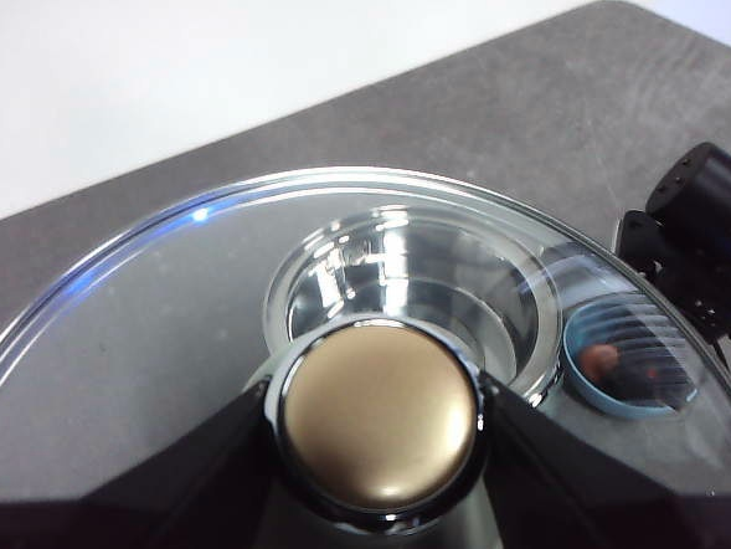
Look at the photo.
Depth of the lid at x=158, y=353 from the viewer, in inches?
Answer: Approximately 7 in.
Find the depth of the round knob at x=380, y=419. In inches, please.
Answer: Maybe 4 in.
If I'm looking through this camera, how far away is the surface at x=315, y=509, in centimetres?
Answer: Maybe 10 cm.
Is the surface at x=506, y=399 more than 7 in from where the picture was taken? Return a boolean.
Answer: false
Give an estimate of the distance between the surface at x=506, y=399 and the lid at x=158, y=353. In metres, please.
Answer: approx 0.12 m
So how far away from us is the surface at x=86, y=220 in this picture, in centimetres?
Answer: Approximately 77 cm.
